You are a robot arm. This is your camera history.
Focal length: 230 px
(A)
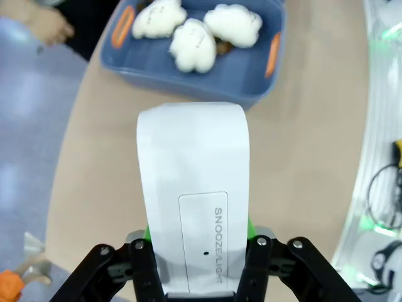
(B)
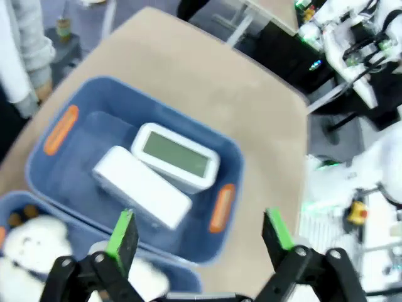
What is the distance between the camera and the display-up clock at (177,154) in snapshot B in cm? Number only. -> 34.9
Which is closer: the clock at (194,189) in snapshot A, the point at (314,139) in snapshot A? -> clock at (194,189) in snapshot A
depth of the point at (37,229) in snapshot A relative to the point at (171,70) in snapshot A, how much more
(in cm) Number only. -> 85.1
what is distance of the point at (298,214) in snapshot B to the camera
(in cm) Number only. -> 49.3
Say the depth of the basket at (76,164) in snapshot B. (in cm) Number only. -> 32.2
